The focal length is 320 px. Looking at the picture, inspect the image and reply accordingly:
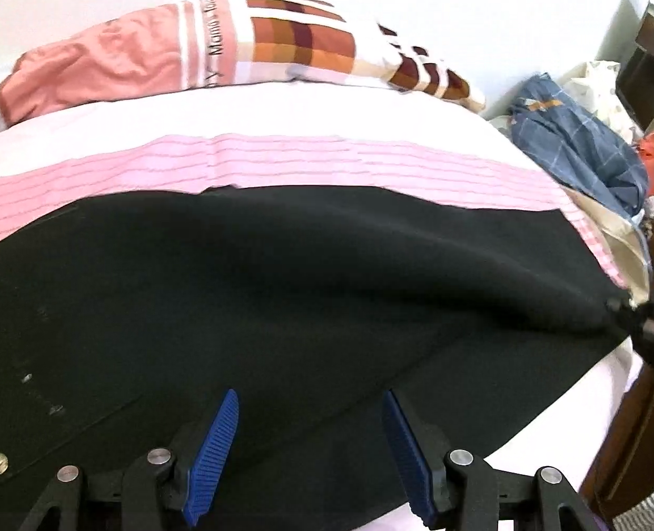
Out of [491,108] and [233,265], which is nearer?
[233,265]

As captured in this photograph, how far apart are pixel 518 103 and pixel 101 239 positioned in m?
1.054

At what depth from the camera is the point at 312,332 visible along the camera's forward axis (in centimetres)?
18.6

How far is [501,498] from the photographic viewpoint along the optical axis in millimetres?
57

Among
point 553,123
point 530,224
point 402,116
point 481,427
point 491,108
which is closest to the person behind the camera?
point 481,427

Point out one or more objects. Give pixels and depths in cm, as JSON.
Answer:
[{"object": "black cloth pants", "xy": [255, 295], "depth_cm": 18.6}]

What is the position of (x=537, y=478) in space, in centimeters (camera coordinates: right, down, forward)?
(5.7, 5.2, 5.9)

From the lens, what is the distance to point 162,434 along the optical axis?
12.7cm

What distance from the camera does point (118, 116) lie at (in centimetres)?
31.1

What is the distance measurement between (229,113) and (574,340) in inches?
18.15

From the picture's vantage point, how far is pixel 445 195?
35.4 centimetres

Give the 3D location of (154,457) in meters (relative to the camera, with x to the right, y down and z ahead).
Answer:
(-0.044, 0.048, 0.065)

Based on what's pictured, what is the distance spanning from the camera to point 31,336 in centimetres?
11.7

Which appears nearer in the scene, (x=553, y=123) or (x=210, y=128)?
(x=210, y=128)

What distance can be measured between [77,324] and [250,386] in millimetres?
101

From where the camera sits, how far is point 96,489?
0.053 meters

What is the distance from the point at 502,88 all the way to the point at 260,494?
3.510ft

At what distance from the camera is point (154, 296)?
16.0 cm
